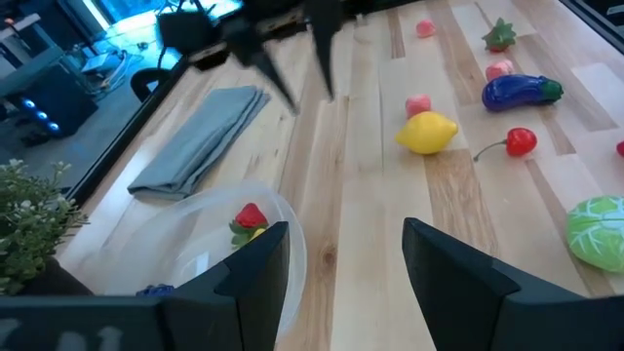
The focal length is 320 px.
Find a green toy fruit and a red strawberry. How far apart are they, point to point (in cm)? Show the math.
Green toy fruit: at (597, 215), depth: about 21.0 cm
Red strawberry: at (250, 218), depth: about 30.4 cm
Gap across the image: about 25.2 cm
Depth gap = 30.4 - 21.0 = 9.4 cm
Straight-line distance = sqrt(gap across the image^2 + depth gap^2) = sqrt(25.2^2 + 9.4^2) = 26.9 cm
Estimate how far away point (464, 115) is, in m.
0.369
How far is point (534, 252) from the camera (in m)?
0.243
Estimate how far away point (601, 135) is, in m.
0.297
